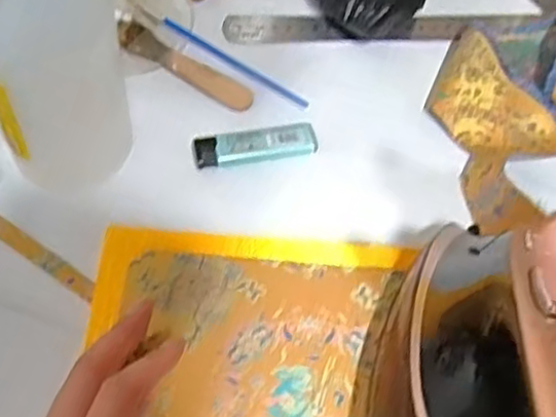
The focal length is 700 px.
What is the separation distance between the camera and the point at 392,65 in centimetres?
50.6

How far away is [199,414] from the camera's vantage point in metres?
0.367

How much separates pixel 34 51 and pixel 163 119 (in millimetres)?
116

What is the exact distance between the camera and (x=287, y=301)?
1.319ft

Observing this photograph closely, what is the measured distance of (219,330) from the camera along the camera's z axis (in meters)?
0.390

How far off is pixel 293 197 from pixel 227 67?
0.373 feet

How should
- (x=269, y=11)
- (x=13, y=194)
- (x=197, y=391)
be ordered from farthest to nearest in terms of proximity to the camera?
(x=269, y=11)
(x=13, y=194)
(x=197, y=391)

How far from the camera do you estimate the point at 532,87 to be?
1.640 feet

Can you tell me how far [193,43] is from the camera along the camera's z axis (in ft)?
1.641

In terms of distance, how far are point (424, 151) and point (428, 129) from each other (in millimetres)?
18

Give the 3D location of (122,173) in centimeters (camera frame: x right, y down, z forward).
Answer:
(-10.0, -2.3, 44.5)

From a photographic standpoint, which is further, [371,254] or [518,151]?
[518,151]

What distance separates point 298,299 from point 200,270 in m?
0.060

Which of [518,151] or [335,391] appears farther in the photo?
[518,151]

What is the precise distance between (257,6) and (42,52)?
0.722 feet

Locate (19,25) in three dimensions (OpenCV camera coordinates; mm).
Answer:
(-130, -92, 345)

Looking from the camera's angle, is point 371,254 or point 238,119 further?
point 238,119

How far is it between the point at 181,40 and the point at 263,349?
23.8 centimetres

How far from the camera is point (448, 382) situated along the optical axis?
0.334 metres

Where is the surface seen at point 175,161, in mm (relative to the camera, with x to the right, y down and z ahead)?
(-67, -30, 449)

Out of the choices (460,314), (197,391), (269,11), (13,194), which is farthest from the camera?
(269,11)

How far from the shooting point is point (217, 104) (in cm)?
47.4

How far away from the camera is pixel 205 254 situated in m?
0.415
